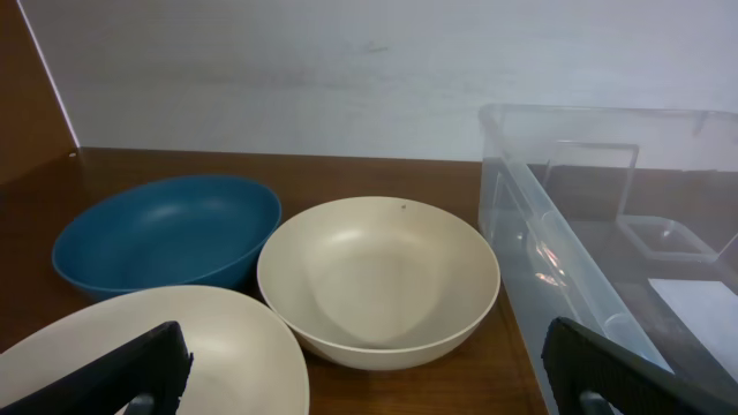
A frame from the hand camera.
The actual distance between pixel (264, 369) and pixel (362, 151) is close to 17.0 inches.
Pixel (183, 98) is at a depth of 23.6 inches.
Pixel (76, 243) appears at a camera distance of 13.8 inches.
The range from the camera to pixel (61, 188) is 20.7 inches.
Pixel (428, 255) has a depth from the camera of 15.0 inches.
